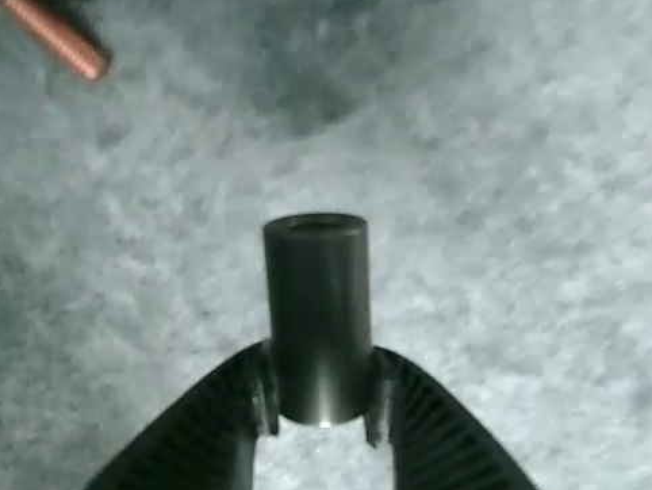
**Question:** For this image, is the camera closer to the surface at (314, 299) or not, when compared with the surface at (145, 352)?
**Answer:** Yep.

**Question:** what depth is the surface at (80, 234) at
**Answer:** It's about 17.8 centimetres away.

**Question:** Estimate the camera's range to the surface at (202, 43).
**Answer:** Maybe 17.0 centimetres.

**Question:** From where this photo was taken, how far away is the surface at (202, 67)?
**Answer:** I'd say 17.1 centimetres.

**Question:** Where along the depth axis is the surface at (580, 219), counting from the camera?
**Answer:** It's 19.1 centimetres away.

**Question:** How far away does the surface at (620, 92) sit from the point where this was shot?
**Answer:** 18.4 centimetres from the camera.

